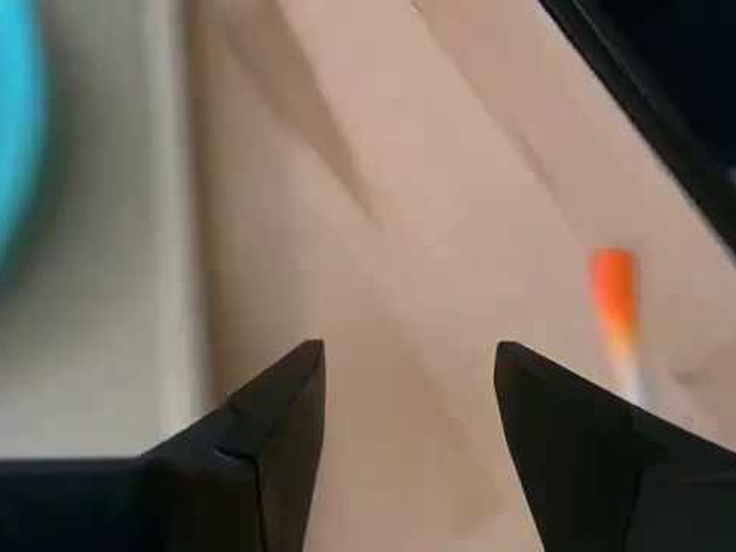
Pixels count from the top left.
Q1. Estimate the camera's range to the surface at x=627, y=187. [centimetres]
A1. It's 23.7 cm away.

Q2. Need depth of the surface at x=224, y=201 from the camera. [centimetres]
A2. Around 23.0 cm.

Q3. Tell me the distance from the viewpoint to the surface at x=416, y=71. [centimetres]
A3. Roughly 24.0 cm.

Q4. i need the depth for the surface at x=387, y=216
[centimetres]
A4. Somewhere near 23.3 cm.

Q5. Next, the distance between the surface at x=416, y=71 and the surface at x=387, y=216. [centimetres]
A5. Somewhere around 7.3 cm.

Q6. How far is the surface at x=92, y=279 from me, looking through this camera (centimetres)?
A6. 22.4 cm, roughly.

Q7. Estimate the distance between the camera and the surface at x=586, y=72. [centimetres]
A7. It's about 24.2 cm away.

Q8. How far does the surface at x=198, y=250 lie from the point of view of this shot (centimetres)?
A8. That's 22.7 cm.

